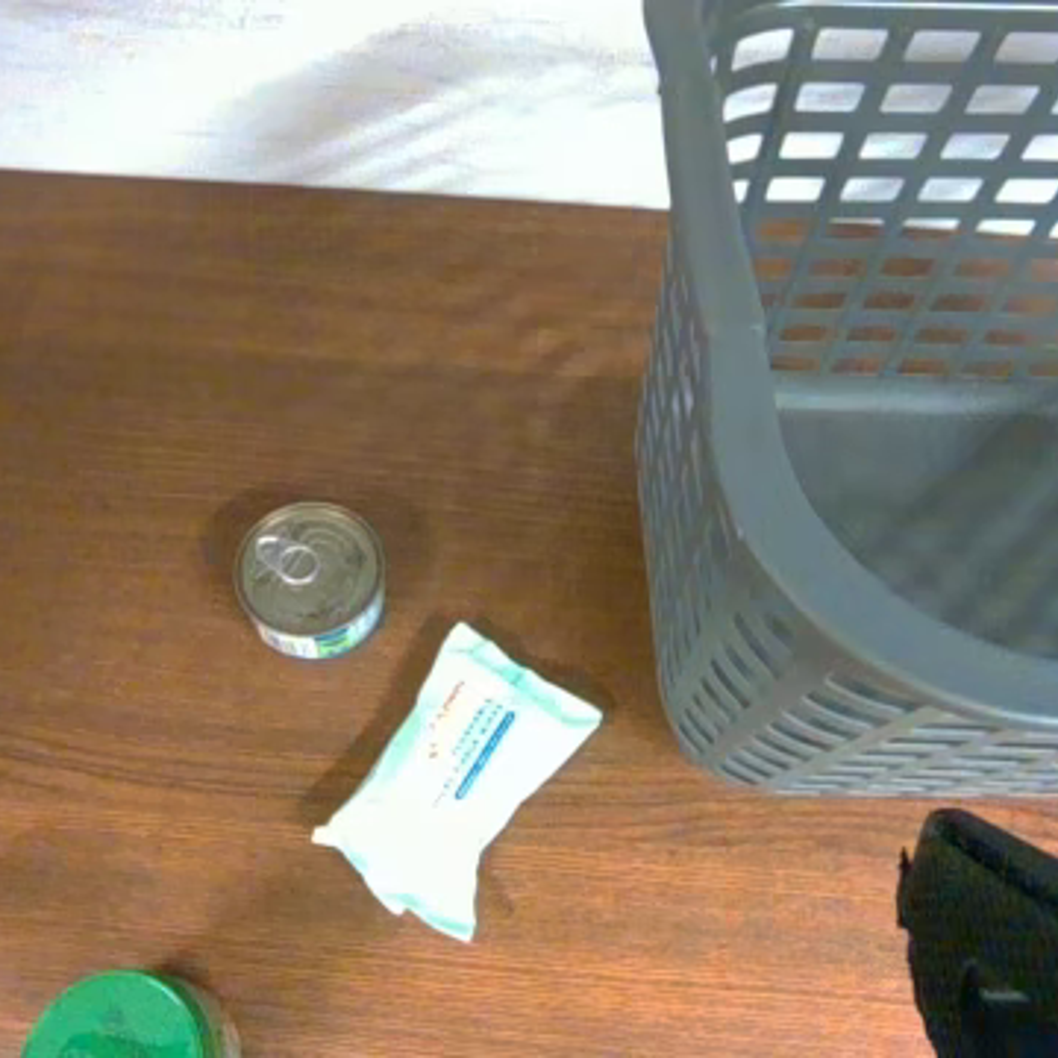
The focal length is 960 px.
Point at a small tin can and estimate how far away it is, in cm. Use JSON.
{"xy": [310, 568], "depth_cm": 48.3}
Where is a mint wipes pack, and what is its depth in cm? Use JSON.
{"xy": [492, 733], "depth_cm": 44.9}
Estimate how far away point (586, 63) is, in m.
0.566
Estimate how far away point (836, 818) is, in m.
0.461
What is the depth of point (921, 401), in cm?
54.0
